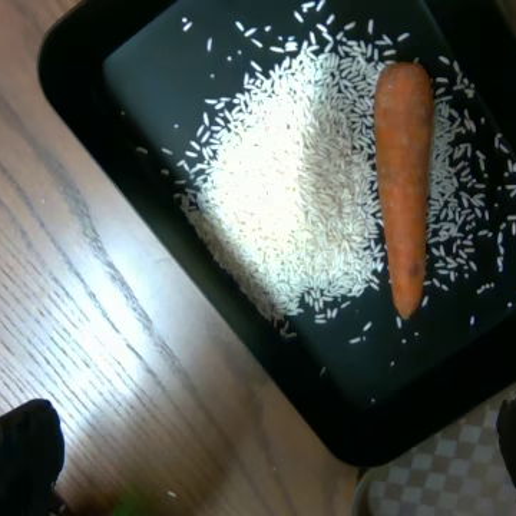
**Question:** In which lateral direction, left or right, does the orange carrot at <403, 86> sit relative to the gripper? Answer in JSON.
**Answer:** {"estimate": "right"}

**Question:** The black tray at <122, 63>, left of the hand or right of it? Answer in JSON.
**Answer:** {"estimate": "left"}

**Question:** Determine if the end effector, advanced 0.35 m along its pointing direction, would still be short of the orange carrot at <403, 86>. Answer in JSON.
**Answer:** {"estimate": false}

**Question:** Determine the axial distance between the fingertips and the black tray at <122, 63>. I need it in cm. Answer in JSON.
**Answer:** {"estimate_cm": 18.6}

